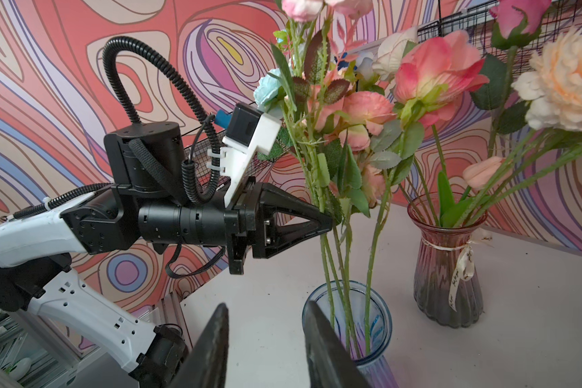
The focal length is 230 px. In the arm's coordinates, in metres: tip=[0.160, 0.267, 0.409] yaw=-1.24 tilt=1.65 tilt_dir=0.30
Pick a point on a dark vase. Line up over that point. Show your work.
Dark vase: at (447, 280)
Going straight down, the gripper lands: below the picture
Gap right in the picture ≈ 0.230 m
Gap up in the picture ≈ 0.215 m
Picture right, in the arm's axes = (cos(yaw), sin(yaw)) = (cos(-1.24), sin(-1.24)) = (0.325, -0.946)
Picture up, in the arm's axes = (-sin(yaw), cos(yaw)) = (0.946, 0.325)
Move = gap right · picture right + gap up · picture up = 0.230 · (0.325, -0.946) + 0.215 · (0.946, 0.325) = (0.278, -0.148) m
Target = tip + move = (0.160, 0.267) + (0.278, -0.148) = (0.438, 0.119) m
Distance to move = √(0.278² + (-0.148)²) = 0.315 m
Already lined up (within 0.02 m)? 0.315 ≥ 0.02, so no
